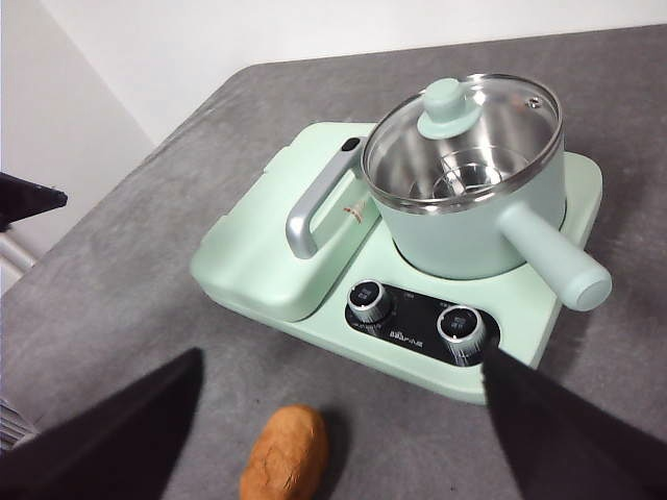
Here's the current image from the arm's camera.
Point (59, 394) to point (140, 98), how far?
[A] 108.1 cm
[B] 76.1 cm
A
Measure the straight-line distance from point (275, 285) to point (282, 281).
0.8 cm.
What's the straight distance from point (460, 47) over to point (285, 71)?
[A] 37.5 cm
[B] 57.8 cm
A
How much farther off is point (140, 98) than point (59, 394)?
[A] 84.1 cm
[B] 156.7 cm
A
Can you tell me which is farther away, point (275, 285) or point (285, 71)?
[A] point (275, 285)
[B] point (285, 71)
B
